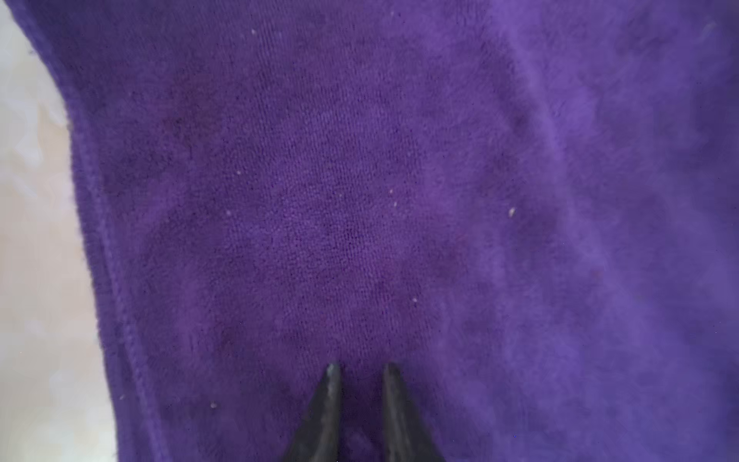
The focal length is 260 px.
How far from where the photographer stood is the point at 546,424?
93 millimetres

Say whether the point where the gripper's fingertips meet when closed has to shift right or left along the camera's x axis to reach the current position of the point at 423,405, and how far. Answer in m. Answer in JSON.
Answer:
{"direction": "right", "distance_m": 0.024}

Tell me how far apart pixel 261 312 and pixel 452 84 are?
0.345 feet

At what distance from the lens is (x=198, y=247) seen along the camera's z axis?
3.74 inches

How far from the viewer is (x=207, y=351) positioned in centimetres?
9.4

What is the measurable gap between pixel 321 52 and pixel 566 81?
9.1cm

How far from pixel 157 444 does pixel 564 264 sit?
162 millimetres

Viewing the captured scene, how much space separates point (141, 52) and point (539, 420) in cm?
19.4

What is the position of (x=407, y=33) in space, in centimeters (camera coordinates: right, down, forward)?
(1.8, -6.9, 9.6)

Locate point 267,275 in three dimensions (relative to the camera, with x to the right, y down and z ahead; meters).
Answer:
(-0.034, 0.015, 0.095)

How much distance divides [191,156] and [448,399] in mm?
126

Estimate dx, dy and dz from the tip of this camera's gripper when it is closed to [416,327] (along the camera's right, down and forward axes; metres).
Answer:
(0.022, -0.018, 0.000)

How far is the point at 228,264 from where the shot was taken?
0.311ft

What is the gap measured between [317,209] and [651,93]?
12.8 cm

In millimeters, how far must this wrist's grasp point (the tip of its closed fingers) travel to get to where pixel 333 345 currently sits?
15

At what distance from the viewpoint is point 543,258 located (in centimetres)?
9.3

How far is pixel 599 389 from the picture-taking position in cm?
9.2

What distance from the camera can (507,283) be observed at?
93 mm

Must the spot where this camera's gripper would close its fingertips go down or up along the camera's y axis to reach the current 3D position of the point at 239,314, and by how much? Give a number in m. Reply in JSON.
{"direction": "up", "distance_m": 0.022}

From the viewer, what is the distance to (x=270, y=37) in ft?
0.317

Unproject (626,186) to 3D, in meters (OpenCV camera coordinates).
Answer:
(0.097, -0.015, 0.093)

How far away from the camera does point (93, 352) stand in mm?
100
